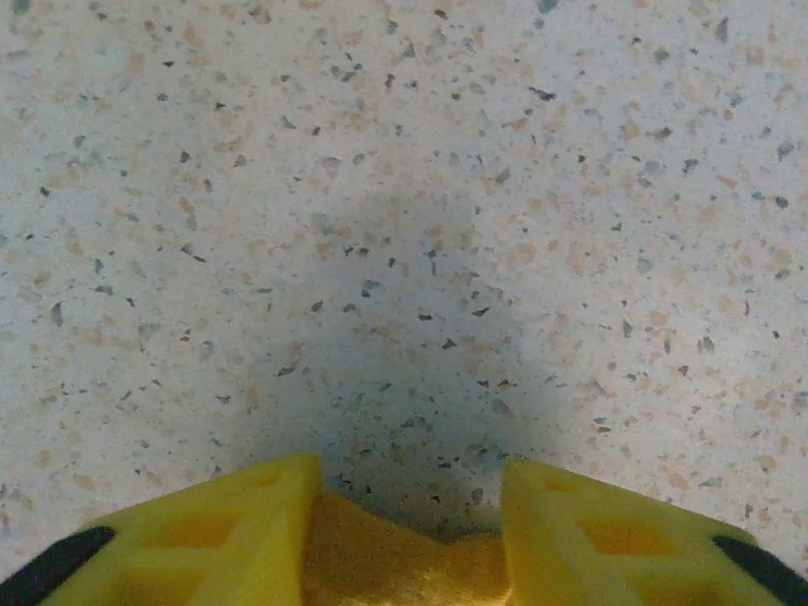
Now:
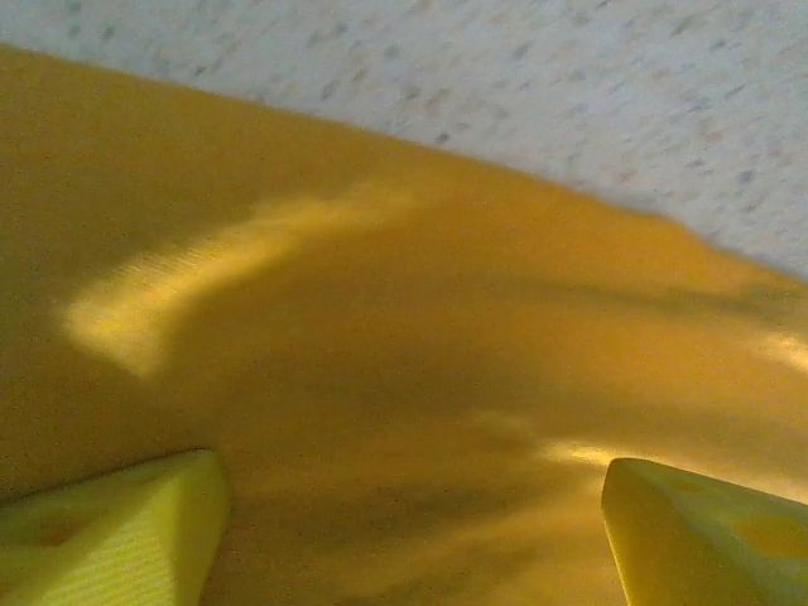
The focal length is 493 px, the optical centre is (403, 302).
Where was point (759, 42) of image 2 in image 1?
out of view
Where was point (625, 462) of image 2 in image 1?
on the gripper
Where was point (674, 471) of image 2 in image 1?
on the gripper
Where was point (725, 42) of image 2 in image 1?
out of view
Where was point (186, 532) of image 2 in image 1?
on the gripper
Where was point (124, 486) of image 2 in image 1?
on the gripper
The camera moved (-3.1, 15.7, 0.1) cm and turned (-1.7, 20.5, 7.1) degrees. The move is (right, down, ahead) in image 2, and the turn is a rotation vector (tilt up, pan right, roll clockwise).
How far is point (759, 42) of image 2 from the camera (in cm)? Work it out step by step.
Match in image 1: out of view, so can't triangulate
Depth ≈ 14.2 cm
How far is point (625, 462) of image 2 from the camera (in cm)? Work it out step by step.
Match in image 1: it moves with the camera, so can't triangulate
Depth ≈ 8.6 cm
